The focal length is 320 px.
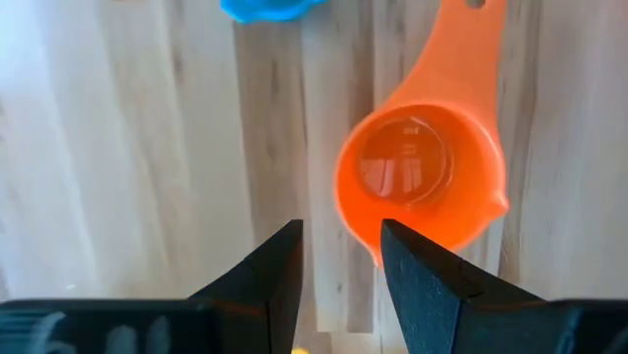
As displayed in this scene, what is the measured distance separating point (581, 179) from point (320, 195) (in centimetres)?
17.2

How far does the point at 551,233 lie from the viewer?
0.708 ft

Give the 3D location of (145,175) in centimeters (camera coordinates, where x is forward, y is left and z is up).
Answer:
(23.7, 12.5, 0.1)

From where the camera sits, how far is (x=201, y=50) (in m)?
0.210

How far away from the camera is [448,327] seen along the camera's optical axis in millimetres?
64

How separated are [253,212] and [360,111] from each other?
105 millimetres

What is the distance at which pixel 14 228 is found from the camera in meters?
0.261

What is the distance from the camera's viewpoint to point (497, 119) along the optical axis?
20.1cm

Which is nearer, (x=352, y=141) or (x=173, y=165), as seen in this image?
(x=352, y=141)

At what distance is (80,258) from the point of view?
0.860 ft

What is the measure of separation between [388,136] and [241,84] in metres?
0.103

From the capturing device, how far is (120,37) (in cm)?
21.3

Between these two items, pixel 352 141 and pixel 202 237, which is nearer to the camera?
pixel 352 141

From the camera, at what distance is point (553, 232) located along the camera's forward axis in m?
0.215

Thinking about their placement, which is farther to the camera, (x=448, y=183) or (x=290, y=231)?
(x=448, y=183)

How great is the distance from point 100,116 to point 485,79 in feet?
0.806

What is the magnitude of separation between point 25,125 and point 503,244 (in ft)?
1.169

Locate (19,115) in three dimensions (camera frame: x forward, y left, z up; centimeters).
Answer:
(23.5, 21.6, 4.5)

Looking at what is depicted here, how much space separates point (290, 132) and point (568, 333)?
0.192 meters

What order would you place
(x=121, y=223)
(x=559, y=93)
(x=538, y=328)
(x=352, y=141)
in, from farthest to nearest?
(x=121, y=223), (x=559, y=93), (x=352, y=141), (x=538, y=328)

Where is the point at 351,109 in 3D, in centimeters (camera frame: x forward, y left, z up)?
(20.9, -2.4, 4.4)

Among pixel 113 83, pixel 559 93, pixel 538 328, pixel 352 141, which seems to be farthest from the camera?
pixel 113 83

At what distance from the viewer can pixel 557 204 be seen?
0.211 meters
